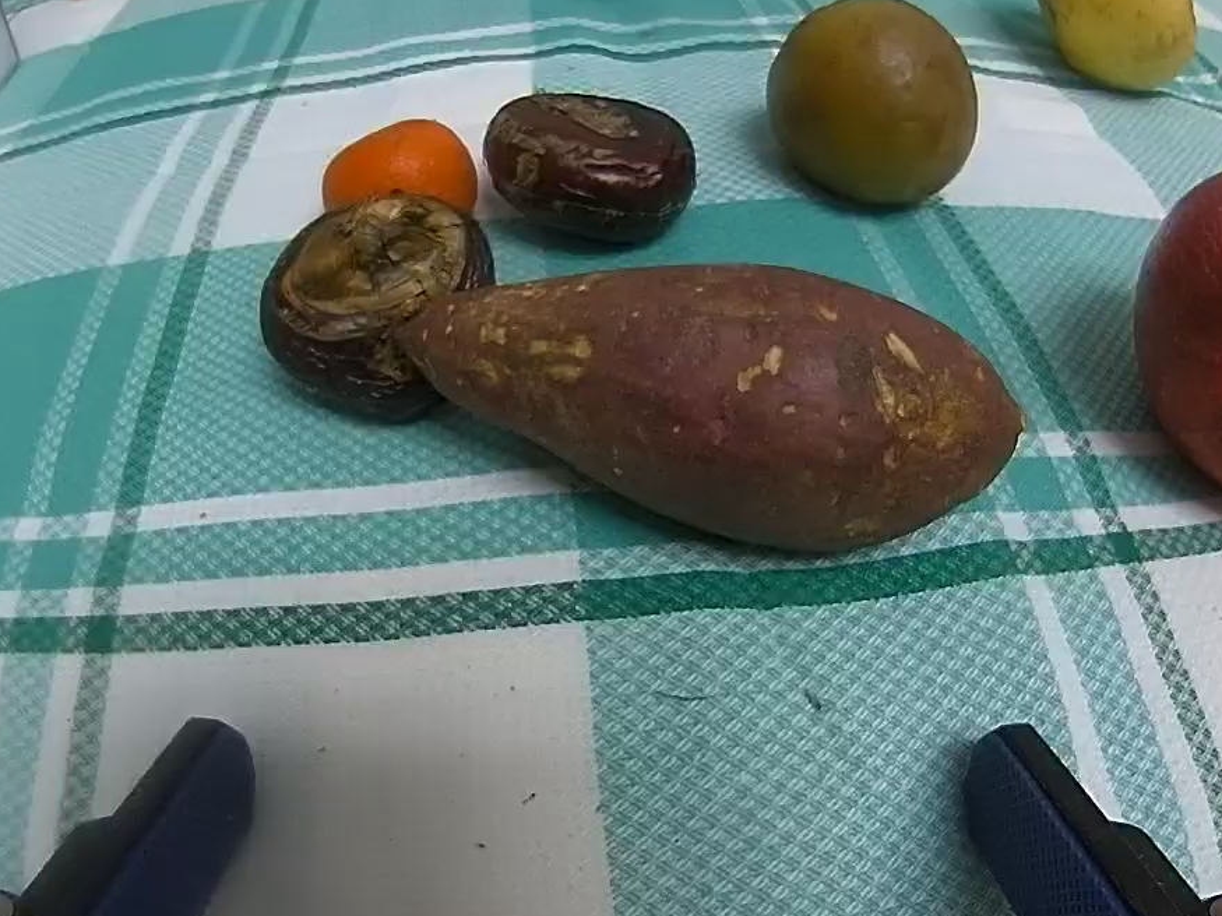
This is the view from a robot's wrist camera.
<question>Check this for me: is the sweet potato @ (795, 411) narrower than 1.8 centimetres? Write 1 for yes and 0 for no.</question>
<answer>0</answer>
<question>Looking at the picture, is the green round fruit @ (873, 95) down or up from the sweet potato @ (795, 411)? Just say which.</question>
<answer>Up</answer>
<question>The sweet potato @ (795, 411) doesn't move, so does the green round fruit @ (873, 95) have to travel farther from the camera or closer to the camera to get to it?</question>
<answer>Closer</answer>
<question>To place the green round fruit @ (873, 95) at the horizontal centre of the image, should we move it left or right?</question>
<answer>Left</answer>
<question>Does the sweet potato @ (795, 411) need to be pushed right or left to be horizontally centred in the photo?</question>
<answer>Left</answer>
